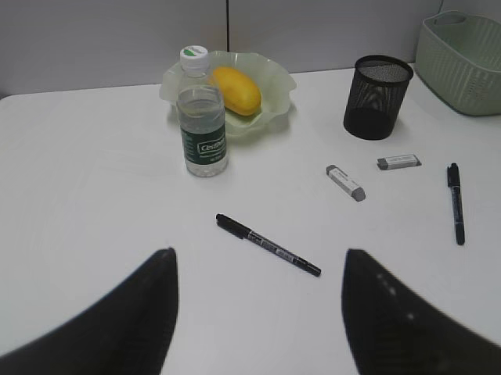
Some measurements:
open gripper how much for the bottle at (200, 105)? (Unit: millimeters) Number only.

57

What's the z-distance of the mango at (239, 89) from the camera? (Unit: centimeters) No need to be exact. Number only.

60

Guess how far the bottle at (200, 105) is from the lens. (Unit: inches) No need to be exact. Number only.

18

